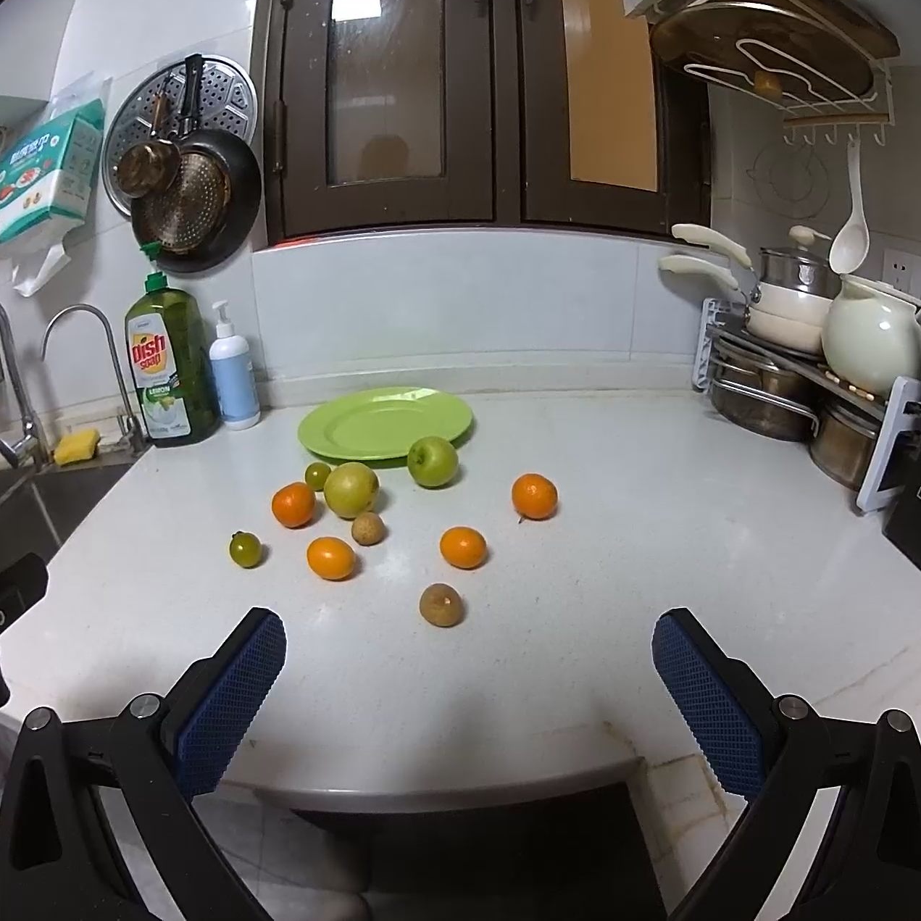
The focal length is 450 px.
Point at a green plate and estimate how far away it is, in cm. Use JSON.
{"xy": [380, 422], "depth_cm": 57.0}
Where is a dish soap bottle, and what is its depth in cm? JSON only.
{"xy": [163, 324], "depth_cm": 45.5}
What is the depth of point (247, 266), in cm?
54.5
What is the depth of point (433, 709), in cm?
22.9
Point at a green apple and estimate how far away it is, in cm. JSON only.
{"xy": [432, 461], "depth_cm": 41.4}
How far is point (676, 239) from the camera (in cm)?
64.3
